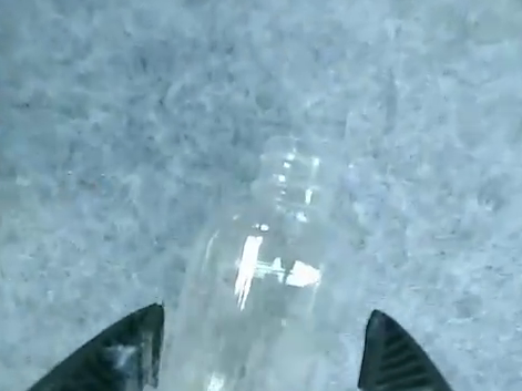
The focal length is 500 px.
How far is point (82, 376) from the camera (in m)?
0.10
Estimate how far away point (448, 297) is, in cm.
14.7
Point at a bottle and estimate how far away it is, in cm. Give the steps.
Location: (243, 342)
Endpoints: (179, 305), (322, 343)
Apparent span = √((322 - 179)² + (343 - 305)²) = 148 px
Physical span ≈ 4.6 cm
Depth = focal length · physical span / apparent span = 500 · 4.6 / 148 = 15.5 cm
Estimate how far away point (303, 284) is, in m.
0.15
